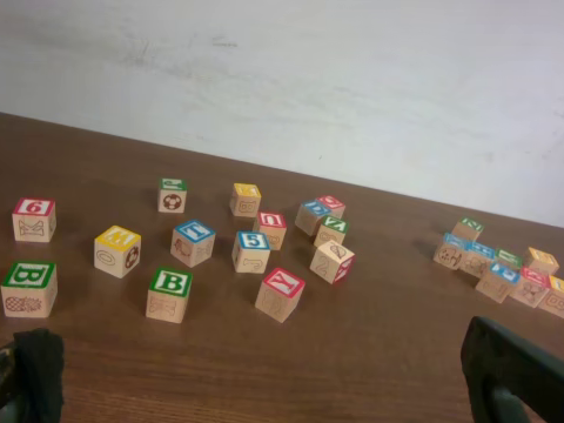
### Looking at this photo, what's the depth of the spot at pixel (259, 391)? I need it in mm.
274 mm.

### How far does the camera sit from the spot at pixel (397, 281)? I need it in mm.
444 mm.

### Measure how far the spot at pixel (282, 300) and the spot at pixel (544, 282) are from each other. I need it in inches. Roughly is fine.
13 in.

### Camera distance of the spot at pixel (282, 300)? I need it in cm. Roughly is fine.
33 cm.

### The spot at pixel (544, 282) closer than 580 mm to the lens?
Yes.

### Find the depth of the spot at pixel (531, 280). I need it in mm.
460 mm.

